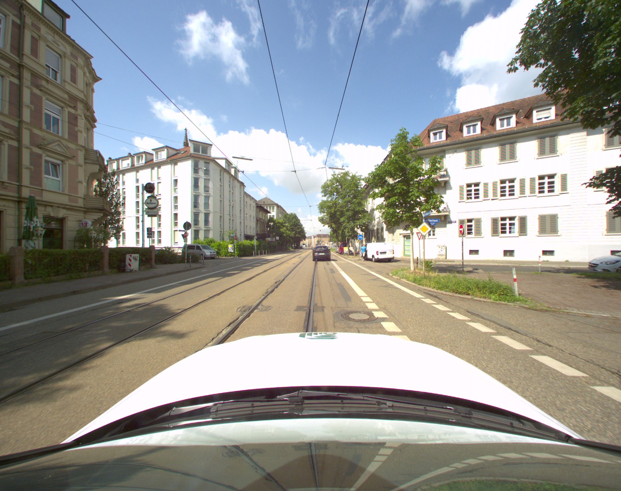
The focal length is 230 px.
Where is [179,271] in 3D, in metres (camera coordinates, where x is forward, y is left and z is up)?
(14.41, 8.40, -1.66)

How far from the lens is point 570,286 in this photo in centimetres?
781

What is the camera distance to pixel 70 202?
52.7ft

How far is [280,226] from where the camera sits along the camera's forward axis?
70.6m

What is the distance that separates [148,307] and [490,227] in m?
25.5

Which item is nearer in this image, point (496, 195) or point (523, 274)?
point (523, 274)

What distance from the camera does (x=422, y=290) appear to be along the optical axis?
796 cm

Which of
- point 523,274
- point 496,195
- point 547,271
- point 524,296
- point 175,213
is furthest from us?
point 175,213

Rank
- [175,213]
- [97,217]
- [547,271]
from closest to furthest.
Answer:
[547,271] < [97,217] < [175,213]

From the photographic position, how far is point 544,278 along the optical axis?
9654 millimetres

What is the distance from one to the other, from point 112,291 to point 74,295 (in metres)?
1.00

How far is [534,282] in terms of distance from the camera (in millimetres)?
8757

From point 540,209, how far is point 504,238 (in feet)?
11.0

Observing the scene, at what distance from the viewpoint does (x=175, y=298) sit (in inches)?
275

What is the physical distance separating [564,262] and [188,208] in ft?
141

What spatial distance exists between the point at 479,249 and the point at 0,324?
90.6 ft

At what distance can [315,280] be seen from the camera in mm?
10214

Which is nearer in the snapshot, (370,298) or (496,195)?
(370,298)

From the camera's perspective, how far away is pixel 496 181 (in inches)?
822

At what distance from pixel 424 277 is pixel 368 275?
118 inches

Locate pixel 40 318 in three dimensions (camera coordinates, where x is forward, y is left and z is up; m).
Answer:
(5.23, 6.16, -1.65)

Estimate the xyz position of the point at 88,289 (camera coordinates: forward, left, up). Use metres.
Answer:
(8.74, 8.50, -1.68)

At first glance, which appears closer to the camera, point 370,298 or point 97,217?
point 370,298
